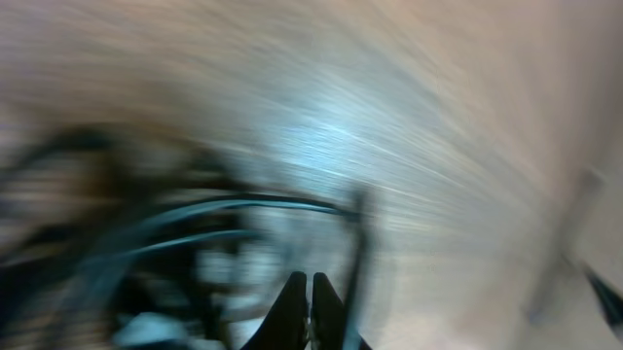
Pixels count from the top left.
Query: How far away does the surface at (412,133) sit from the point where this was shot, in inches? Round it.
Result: 6 inches
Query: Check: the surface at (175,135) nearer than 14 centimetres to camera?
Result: Yes
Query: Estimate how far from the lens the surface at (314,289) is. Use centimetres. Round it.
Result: 8 centimetres
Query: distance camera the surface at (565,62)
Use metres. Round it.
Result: 0.27 metres
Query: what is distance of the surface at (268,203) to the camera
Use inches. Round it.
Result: 4 inches
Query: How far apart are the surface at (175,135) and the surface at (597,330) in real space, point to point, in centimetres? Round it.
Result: 87 centimetres
